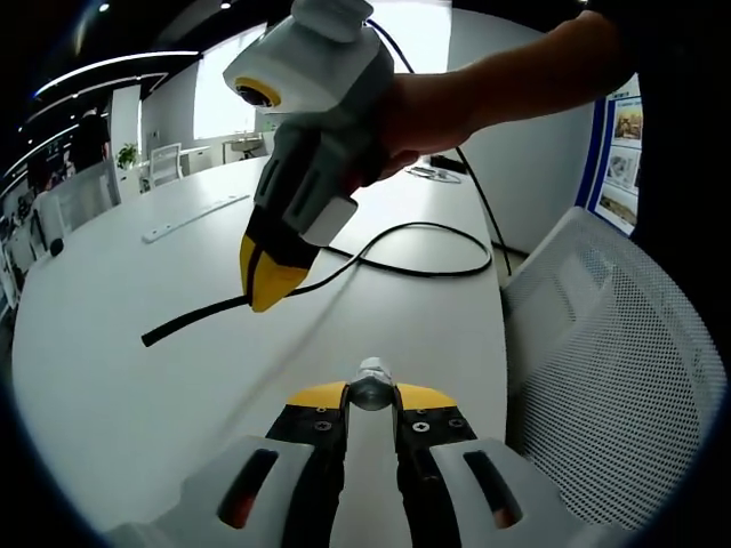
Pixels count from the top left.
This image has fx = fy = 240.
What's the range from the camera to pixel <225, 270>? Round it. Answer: Its depth is about 11 inches.
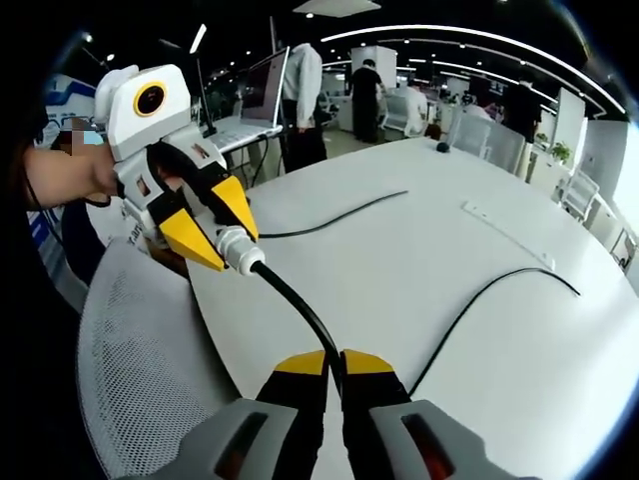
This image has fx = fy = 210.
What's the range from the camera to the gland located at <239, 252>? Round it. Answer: Its depth is about 4 inches.
